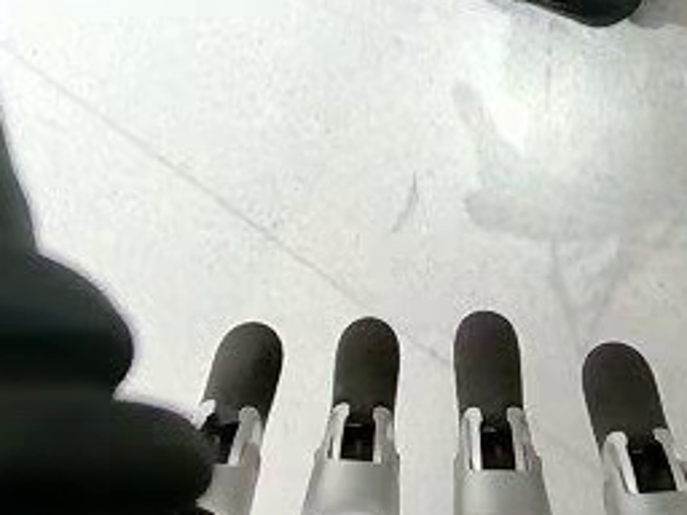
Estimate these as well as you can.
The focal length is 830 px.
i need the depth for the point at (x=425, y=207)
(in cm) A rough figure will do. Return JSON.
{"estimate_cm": 66}
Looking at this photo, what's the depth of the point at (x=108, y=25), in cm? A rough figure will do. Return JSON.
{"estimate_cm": 68}
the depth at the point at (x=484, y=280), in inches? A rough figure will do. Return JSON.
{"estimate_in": 26}
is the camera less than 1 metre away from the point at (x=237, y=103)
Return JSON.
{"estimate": true}
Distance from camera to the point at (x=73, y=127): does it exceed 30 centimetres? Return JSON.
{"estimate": true}
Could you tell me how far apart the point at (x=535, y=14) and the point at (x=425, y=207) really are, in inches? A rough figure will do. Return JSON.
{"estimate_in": 7}
